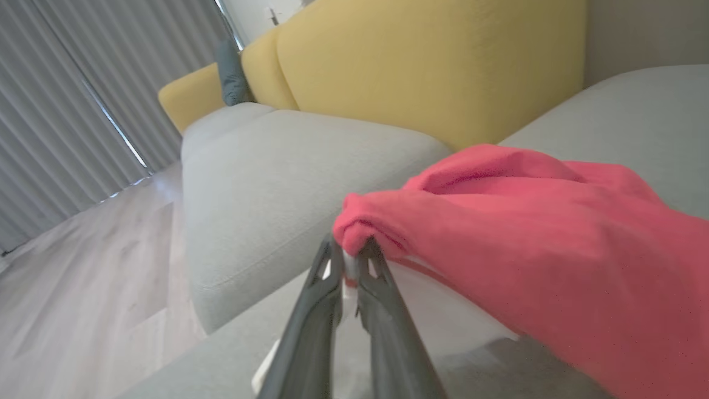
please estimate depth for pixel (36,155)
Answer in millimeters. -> 2620 mm.
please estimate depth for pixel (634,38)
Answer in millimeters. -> 558 mm.
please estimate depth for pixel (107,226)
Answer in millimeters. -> 2126 mm.
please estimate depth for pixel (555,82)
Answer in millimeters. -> 579 mm.
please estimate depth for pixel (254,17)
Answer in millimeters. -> 2337 mm.
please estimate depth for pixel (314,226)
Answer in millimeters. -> 494 mm.
